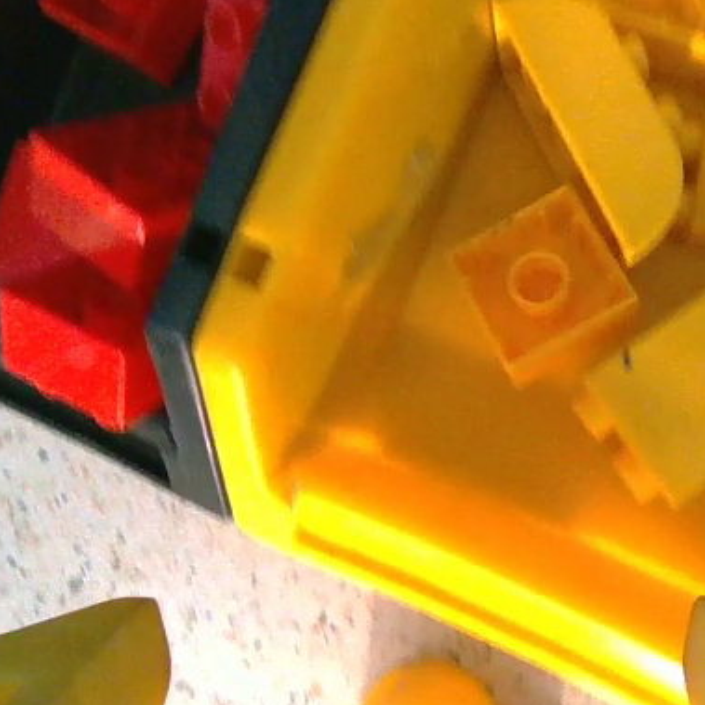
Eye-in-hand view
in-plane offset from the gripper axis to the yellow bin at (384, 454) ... left 1 centimetre; down 3 centimetres
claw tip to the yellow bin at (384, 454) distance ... 9 centimetres
